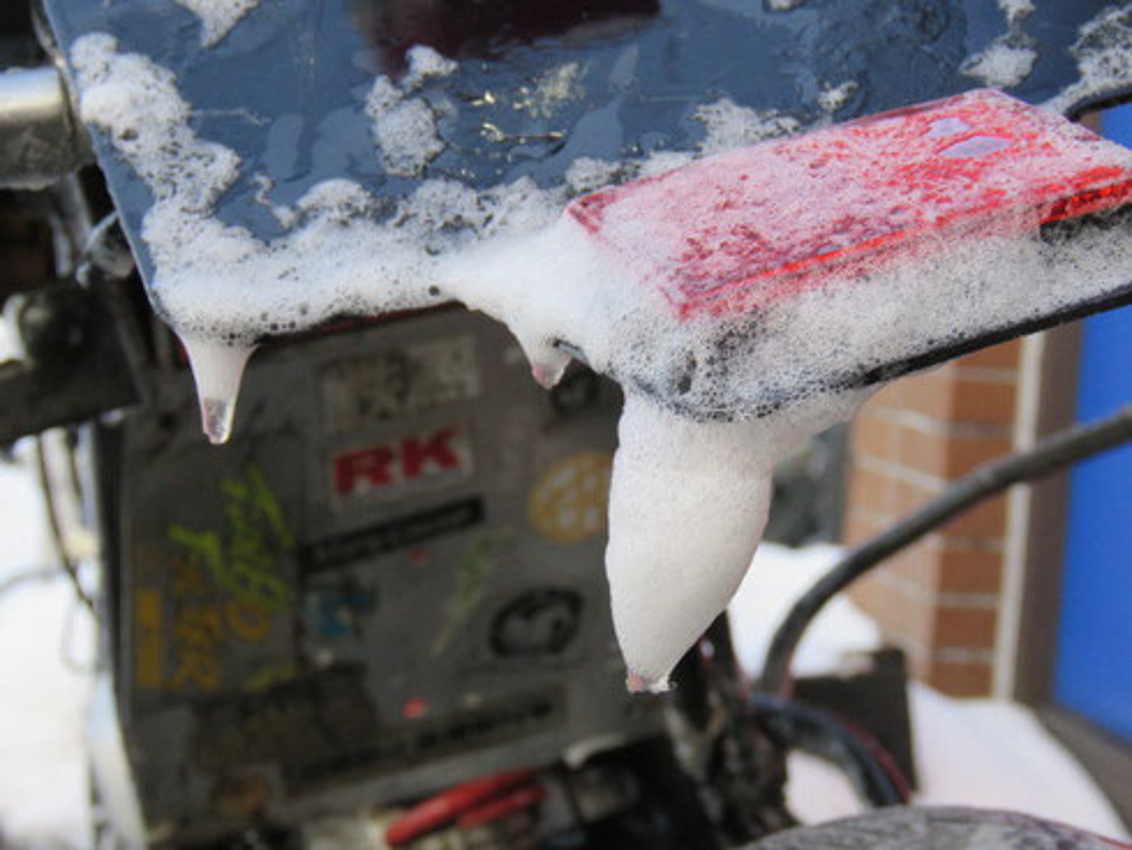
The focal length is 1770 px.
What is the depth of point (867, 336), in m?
0.511
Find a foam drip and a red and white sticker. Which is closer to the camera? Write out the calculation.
Foam drip: at (216, 382), depth ≈ 55.5 cm
Red and white sticker: at (403, 465), depth ≈ 82.4 cm
Compare the depths: 55.5 < 82.4
Answer: foam drip
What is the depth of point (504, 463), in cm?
84.2
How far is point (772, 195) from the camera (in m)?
0.534
